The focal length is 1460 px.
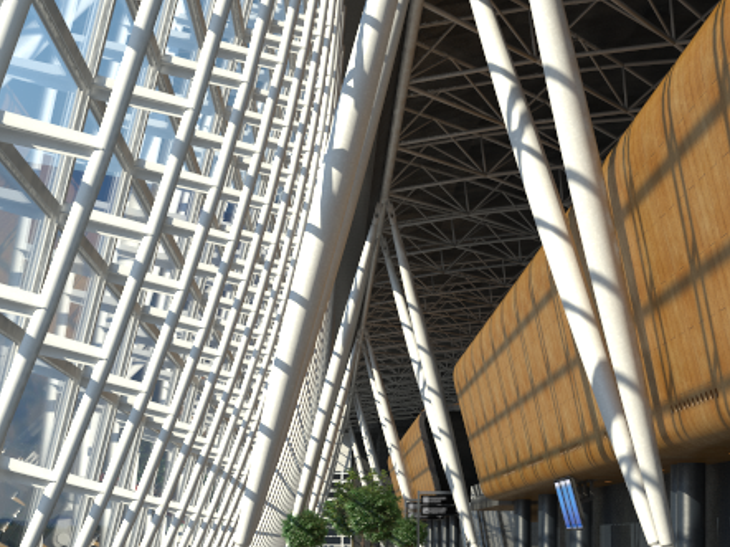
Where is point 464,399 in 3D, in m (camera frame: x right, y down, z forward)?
(3.56, 4.45, 52.28)

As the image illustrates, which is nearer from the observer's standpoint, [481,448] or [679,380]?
[679,380]

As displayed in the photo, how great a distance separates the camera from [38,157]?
11792mm

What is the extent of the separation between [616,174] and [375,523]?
34.0 metres

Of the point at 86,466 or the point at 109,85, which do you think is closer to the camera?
the point at 109,85

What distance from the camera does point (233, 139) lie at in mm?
15490

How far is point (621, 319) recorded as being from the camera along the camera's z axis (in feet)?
81.1

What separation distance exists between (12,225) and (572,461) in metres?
24.6

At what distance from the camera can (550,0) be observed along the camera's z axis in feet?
80.6

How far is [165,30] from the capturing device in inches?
619

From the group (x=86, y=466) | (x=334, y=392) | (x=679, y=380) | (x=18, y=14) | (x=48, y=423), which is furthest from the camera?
(x=334, y=392)

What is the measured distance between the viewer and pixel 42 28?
438 inches

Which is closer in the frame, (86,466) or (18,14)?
(18,14)

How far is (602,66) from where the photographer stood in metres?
51.1

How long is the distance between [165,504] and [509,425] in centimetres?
2389

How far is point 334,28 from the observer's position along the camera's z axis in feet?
97.9

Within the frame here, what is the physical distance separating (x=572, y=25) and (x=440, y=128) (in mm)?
12940

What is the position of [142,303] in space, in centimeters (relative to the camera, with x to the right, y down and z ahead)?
(-271, 35, 1789)

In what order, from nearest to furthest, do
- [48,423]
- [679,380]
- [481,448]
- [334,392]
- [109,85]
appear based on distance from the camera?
[109,85] → [48,423] → [679,380] → [481,448] → [334,392]

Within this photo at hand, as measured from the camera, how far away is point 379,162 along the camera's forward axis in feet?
168

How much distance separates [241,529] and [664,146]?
931 centimetres

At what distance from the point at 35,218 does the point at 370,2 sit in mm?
13305

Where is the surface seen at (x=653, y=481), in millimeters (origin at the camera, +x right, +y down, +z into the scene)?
(4893, 3524, 24922)
